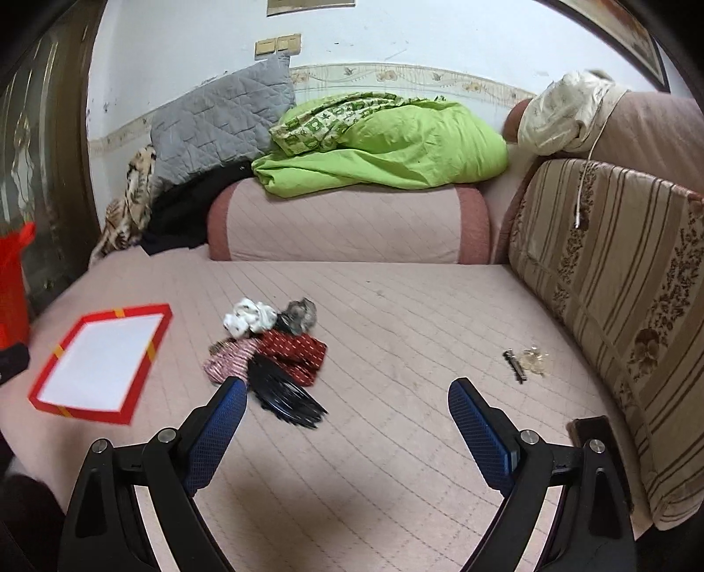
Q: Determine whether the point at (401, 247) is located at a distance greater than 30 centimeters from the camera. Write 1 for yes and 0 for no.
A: 1
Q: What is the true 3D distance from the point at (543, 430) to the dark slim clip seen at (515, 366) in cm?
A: ~12 centimeters
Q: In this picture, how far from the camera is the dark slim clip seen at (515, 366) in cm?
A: ~34 centimeters
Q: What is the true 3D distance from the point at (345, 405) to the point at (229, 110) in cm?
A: ~88 centimeters
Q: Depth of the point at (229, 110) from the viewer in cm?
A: ~63 centimeters
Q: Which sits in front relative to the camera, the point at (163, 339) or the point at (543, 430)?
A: The point at (543, 430)
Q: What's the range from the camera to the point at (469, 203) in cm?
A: ~64 centimeters
